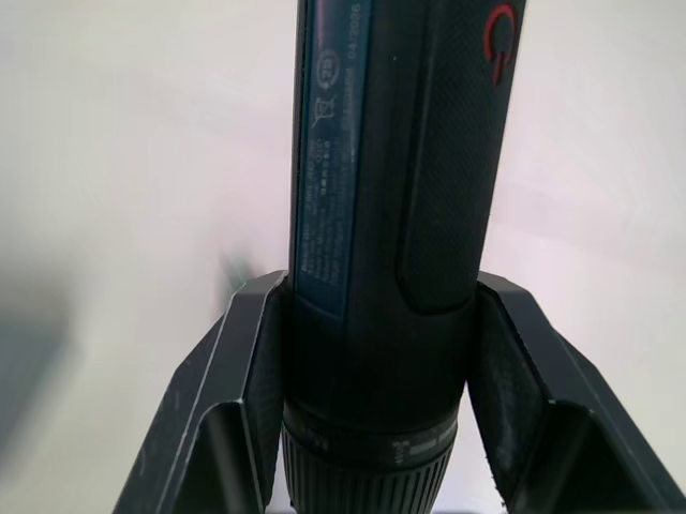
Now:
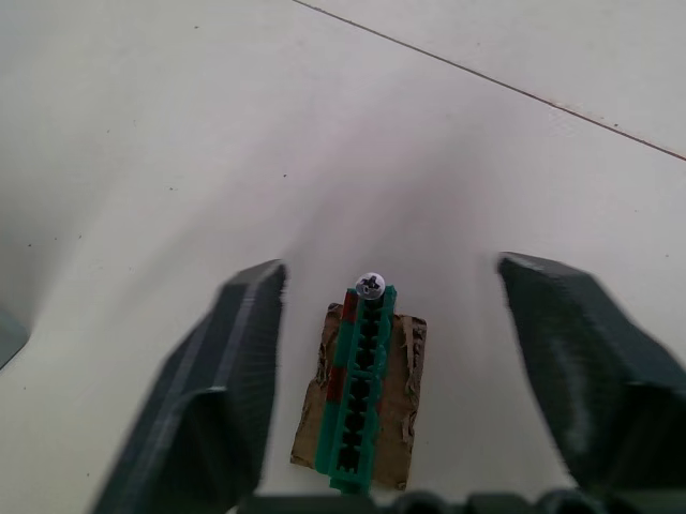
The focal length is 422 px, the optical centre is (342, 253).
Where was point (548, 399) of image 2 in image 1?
on the gripper
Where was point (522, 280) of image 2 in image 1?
on the gripper
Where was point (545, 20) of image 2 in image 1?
hidden
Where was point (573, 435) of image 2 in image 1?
on the gripper
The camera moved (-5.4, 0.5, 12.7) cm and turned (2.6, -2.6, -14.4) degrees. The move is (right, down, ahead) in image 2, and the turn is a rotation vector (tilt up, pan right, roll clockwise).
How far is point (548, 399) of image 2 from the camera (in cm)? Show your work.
Match in image 1: it moves with the camera, so can't triangulate
Depth by eye ≈ 7.8 cm
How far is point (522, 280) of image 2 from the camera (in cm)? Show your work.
Match in image 1: it moves with the camera, so can't triangulate
Depth by eye ≈ 9.3 cm
